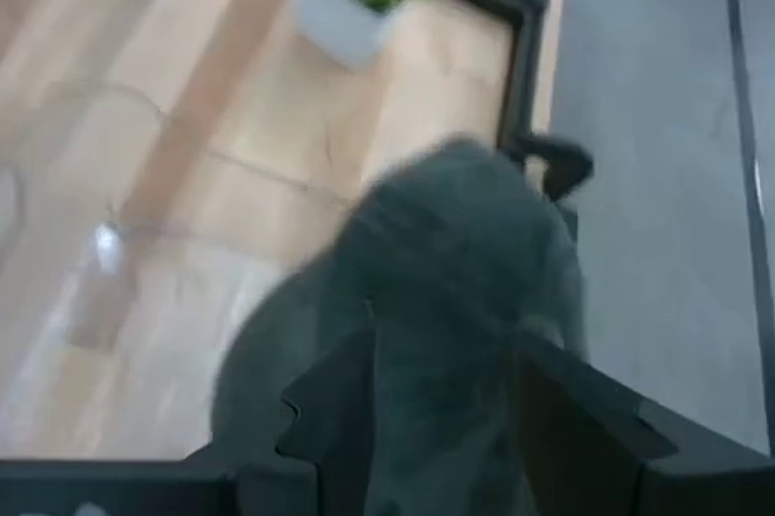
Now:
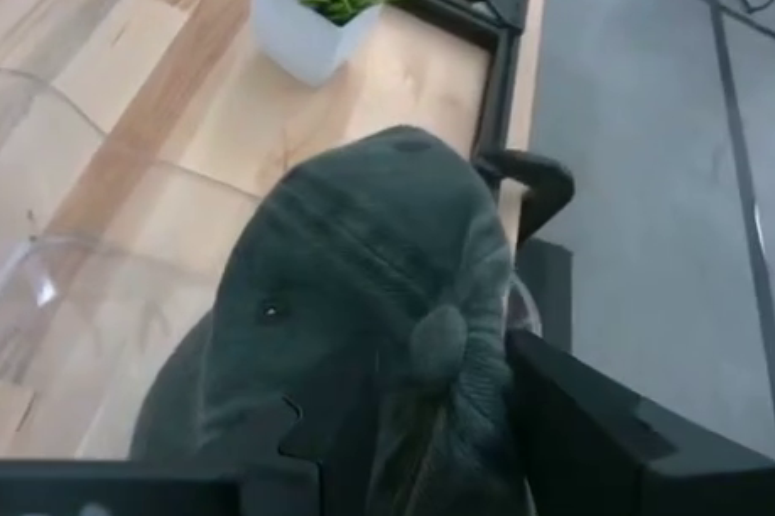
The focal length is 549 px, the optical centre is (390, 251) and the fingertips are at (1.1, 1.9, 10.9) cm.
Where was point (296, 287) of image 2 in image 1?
[389, 287]
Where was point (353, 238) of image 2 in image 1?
[444, 250]
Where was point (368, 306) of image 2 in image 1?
[453, 307]
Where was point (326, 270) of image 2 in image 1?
[421, 277]
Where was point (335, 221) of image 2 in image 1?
[425, 235]
